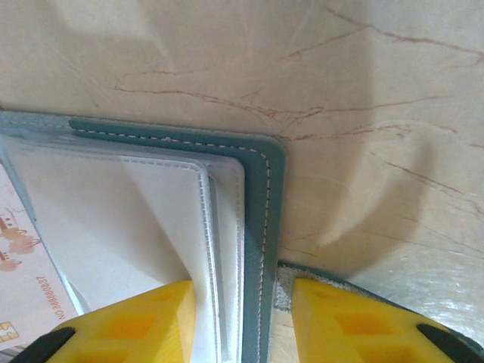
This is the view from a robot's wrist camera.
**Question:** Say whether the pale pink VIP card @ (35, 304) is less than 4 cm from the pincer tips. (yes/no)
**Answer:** No

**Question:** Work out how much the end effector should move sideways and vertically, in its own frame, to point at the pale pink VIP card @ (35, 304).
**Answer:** 8.1 cm left and 2.2 cm down

